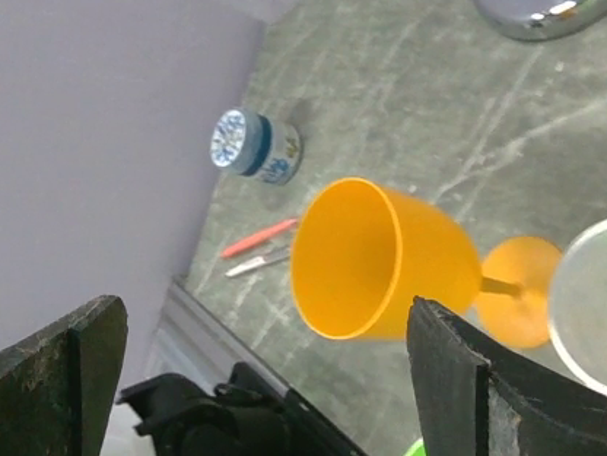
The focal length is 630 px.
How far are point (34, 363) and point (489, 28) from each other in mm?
466

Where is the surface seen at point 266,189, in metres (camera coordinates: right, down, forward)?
(-0.041, -0.042, 0.688)

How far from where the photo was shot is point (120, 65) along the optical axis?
0.693 meters

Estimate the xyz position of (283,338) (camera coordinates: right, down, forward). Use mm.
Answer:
(-20, 108, 618)

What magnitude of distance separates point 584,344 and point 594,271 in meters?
0.026

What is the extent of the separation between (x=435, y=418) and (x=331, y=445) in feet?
1.435

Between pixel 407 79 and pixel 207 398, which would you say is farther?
pixel 407 79

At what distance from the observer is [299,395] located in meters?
0.585

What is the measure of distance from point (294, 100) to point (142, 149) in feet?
0.629

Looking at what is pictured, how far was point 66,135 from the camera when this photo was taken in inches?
26.92

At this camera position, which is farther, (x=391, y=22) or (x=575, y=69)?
(x=391, y=22)

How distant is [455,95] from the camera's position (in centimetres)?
50.2

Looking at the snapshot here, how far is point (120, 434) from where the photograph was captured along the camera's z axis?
18.38 inches

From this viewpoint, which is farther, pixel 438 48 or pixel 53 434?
pixel 438 48

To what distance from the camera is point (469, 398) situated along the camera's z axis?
0.098 metres

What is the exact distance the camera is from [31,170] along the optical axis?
67.5 cm

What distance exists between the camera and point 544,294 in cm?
41.0

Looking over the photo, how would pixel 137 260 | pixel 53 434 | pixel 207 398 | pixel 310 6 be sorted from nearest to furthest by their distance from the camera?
pixel 53 434 → pixel 207 398 → pixel 310 6 → pixel 137 260

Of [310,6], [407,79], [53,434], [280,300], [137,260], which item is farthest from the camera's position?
[137,260]

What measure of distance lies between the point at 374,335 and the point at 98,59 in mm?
504

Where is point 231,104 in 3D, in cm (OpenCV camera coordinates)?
(-8.9, -15.1, 77.8)

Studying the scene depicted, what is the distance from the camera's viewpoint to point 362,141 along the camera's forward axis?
0.580 metres

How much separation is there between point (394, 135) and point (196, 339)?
13.87 inches
